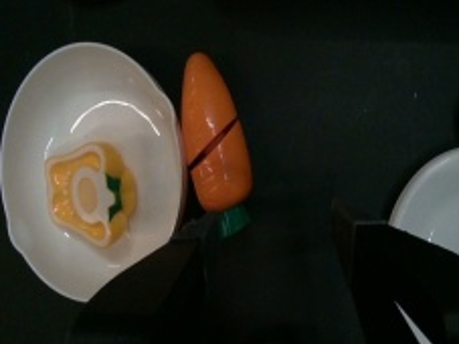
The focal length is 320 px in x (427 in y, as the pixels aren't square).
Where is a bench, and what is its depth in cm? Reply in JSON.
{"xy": [366, 88], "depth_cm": 20.4}
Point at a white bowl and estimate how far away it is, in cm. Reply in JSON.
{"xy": [41, 128], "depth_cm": 20.5}
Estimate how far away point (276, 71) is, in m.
0.21
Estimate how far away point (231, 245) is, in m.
0.21
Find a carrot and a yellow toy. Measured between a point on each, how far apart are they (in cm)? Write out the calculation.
Carrot: pixel (215, 132), depth: about 17.5 cm
Yellow toy: pixel (89, 197), depth: about 19.3 cm
Difference across the image: about 8.4 cm
Depth difference = 19.3 - 17.5 = 1.8 cm
Total distance = sqrt(difference across the image^2 + depth difference^2) = sqrt(8.4^2 + 1.8^2) = 8.6 cm
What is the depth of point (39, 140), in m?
0.21
